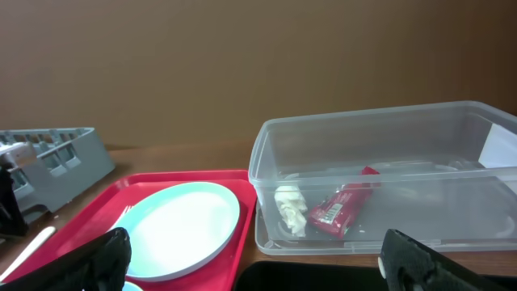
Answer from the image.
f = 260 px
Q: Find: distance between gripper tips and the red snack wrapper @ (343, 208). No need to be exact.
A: 21 cm
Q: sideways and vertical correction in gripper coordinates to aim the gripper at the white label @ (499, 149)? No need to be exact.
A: right by 30 cm; down by 7 cm
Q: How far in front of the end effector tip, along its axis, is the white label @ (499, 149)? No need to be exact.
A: 22 cm
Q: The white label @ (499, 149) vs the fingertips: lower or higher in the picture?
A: higher
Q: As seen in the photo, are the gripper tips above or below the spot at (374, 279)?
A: above
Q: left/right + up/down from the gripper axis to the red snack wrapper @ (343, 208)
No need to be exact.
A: right by 9 cm; down by 11 cm
